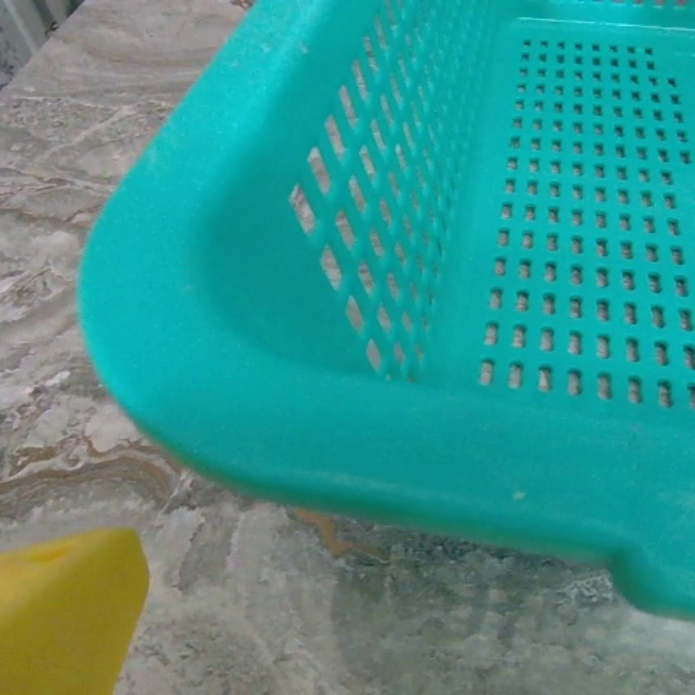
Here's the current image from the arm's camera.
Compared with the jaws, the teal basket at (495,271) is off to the right.
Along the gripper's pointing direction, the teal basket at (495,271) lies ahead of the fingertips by 125mm.
